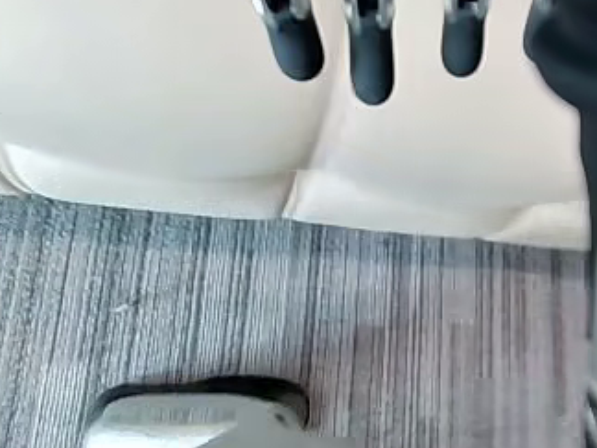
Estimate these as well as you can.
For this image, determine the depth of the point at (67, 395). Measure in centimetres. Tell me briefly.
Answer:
Estimated at 59.4cm.
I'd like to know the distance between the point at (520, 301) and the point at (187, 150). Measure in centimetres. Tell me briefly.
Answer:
I'd say 51.4cm.
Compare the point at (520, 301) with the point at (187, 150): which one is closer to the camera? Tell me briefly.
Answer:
I'd say the point at (187, 150).
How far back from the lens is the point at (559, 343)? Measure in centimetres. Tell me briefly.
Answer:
I'd say 67.7cm.
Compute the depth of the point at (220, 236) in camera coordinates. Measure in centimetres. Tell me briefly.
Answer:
63.9cm, roughly.
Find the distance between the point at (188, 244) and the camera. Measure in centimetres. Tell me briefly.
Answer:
The camera is 63.3cm from the point at (188, 244).
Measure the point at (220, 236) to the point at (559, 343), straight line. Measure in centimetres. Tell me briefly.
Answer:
Roughly 44.1cm.
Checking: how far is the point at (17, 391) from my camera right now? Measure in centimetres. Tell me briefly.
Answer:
Approximately 59.0cm.
